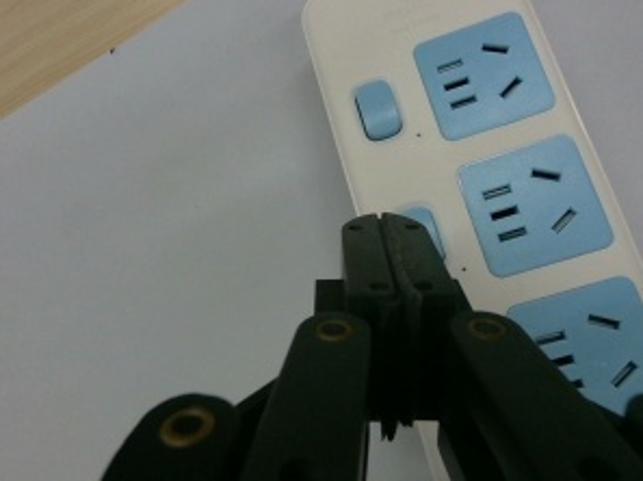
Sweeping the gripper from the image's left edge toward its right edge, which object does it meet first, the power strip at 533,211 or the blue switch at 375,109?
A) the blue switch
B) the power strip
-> A)
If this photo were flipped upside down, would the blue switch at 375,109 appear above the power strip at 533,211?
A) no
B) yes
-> A)
